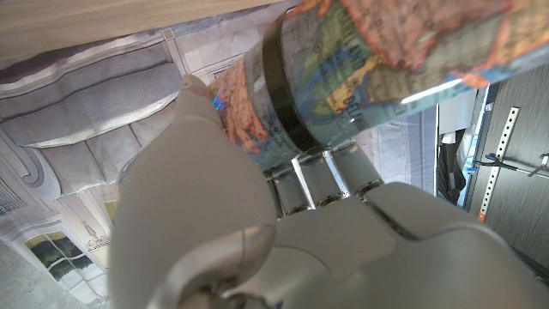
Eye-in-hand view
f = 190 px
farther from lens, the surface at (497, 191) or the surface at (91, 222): the surface at (497, 191)
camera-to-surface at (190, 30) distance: 0.534 m
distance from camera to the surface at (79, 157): 0.647 m
